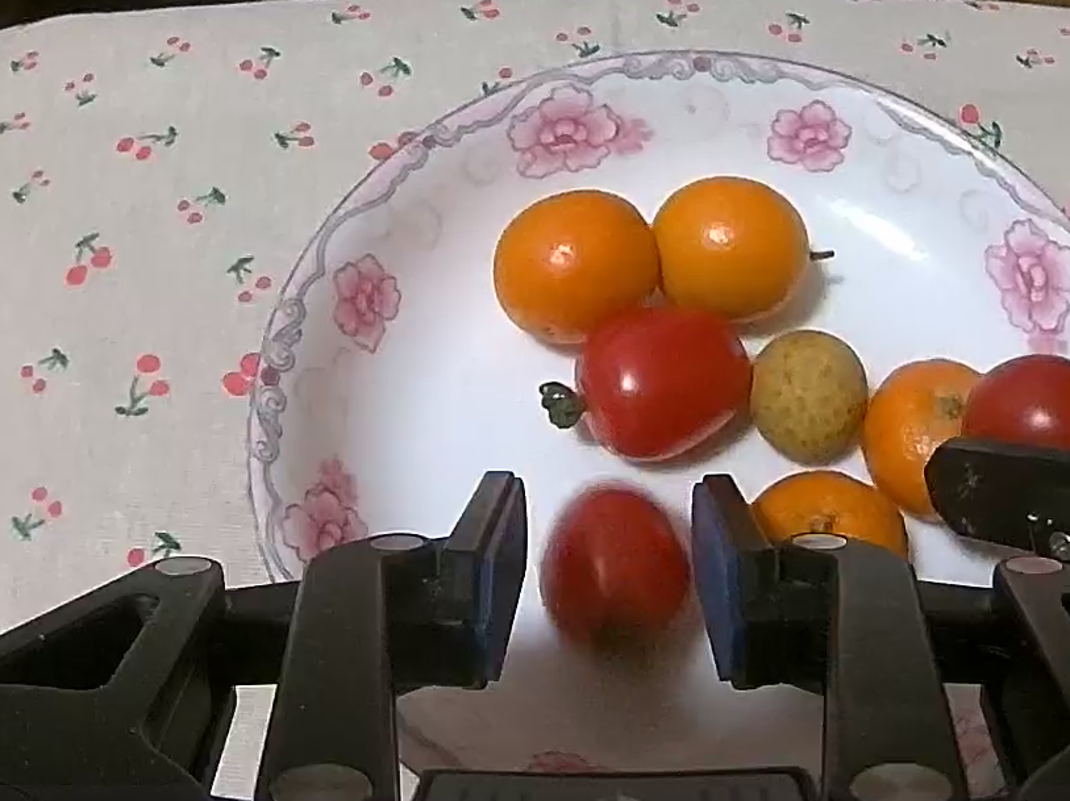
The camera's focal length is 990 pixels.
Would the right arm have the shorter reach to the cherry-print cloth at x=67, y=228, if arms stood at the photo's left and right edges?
No.

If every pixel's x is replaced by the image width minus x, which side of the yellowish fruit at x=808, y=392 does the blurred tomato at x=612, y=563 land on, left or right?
Right.

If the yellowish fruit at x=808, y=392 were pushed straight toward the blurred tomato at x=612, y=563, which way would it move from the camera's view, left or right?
Left.

